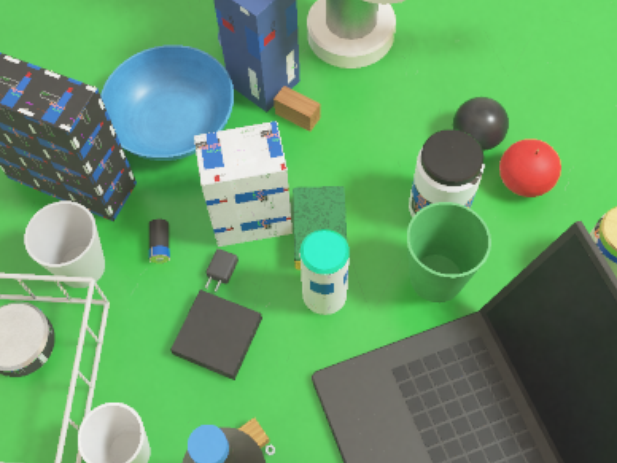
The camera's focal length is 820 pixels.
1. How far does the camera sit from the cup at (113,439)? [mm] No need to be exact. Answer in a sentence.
The z-distance from the camera to the cup at (113,439) is 923 mm.
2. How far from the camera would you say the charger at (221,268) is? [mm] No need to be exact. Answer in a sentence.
Relative to the camera, the charger at (221,268) sits at a depth of 999 mm.
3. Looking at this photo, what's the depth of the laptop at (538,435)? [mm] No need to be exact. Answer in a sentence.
From where the picture was taken, the laptop at (538,435) is about 917 mm away.
